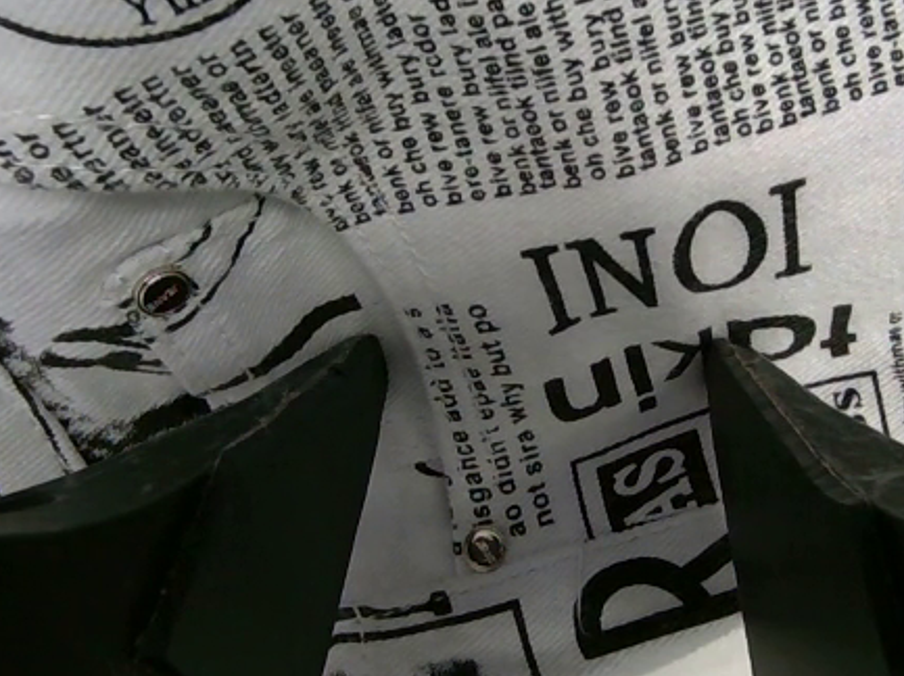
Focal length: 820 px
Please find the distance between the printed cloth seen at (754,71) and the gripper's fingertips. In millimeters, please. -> 62 mm
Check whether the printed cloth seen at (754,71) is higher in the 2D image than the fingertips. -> yes
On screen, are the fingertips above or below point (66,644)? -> above
